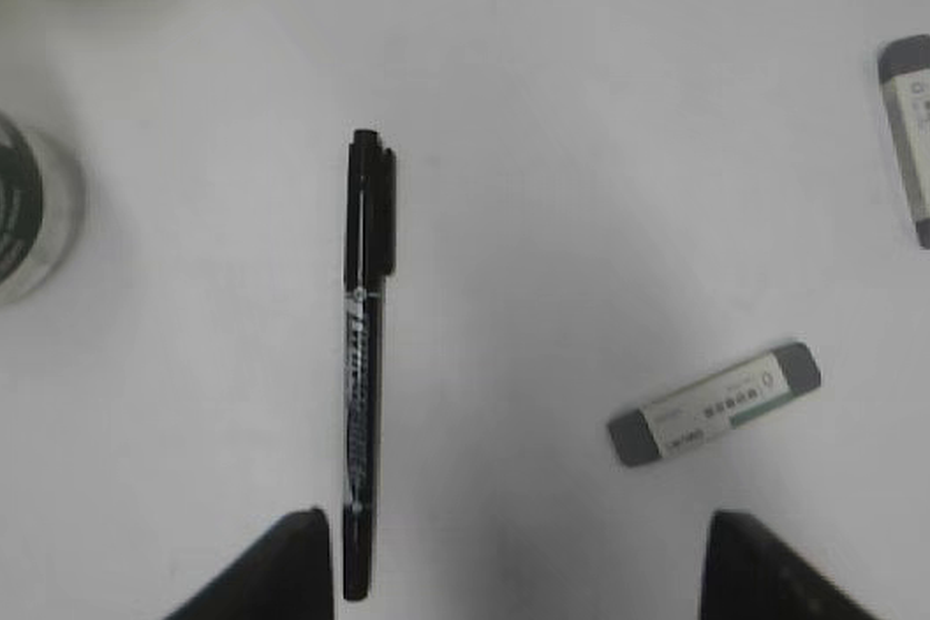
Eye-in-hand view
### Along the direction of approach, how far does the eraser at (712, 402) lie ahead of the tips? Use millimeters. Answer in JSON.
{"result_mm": 139}

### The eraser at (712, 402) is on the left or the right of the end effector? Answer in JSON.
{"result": "right"}

